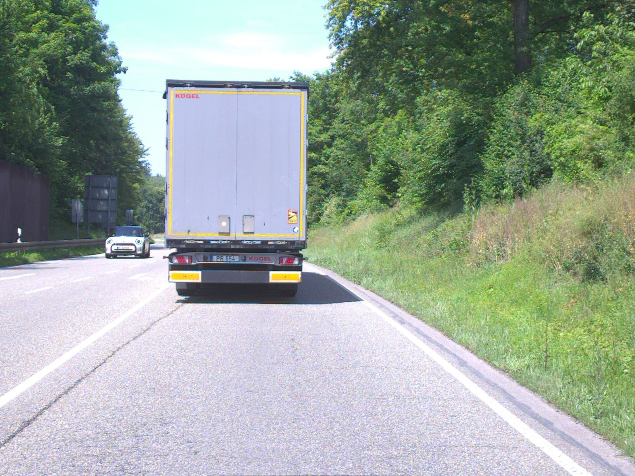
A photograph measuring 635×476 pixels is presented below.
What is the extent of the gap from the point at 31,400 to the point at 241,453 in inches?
117

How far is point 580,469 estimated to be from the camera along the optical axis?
27.9 feet

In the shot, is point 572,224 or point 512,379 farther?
point 572,224

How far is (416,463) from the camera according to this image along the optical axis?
8.67 metres

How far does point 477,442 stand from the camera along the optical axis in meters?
9.53

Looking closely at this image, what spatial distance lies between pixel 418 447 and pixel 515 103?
101ft

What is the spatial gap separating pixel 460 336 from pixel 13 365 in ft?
20.9

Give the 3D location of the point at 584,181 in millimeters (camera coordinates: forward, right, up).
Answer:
(28864, 5647, 1199)

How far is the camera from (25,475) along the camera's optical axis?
8.06m

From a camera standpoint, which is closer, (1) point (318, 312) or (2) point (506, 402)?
(2) point (506, 402)

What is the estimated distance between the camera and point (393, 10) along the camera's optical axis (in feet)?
159

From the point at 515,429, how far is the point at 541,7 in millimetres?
33082

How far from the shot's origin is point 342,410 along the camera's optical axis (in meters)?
11.0

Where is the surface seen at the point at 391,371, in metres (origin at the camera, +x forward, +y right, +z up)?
(13.85, 0.75, -1.35)

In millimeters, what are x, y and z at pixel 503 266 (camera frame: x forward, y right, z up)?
(27762, 3780, -576)

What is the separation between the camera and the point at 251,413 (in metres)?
10.7

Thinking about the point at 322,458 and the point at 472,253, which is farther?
the point at 472,253

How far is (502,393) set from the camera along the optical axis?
483 inches

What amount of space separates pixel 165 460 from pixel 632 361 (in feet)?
21.6

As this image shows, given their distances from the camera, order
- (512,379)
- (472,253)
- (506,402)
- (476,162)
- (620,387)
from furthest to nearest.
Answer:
1. (476,162)
2. (472,253)
3. (512,379)
4. (620,387)
5. (506,402)

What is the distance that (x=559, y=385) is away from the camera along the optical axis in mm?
11972

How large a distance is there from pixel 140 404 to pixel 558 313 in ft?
31.3

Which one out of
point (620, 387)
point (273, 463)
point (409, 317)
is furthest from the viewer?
point (409, 317)
